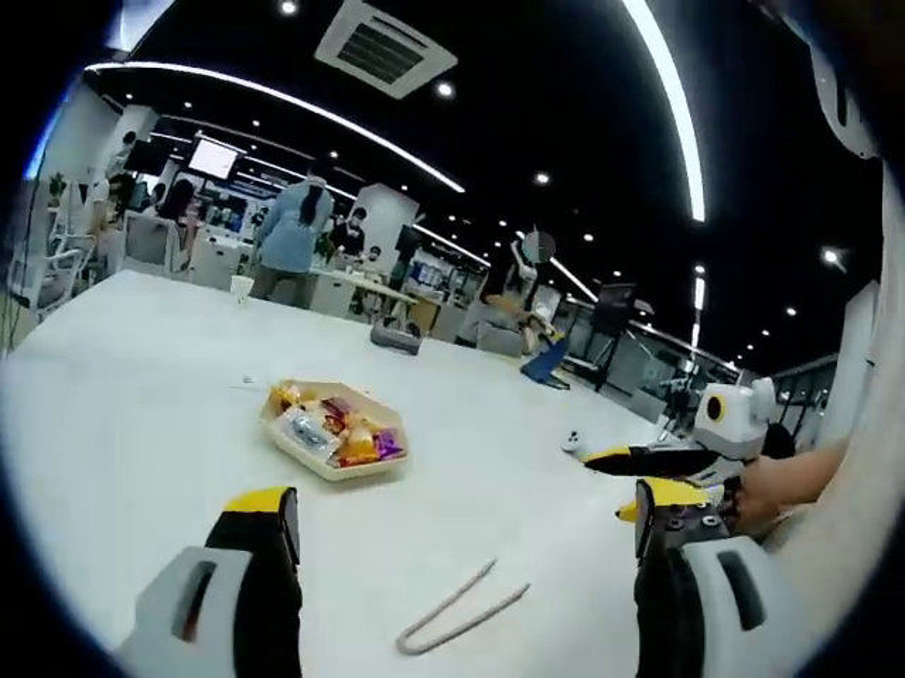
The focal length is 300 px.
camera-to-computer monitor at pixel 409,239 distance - 150.2 inches.
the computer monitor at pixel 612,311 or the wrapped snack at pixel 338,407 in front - The wrapped snack.
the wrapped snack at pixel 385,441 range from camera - 14.6 inches.
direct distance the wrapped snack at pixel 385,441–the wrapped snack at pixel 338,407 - 3.7 inches.
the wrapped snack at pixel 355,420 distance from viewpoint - 15.3 inches.
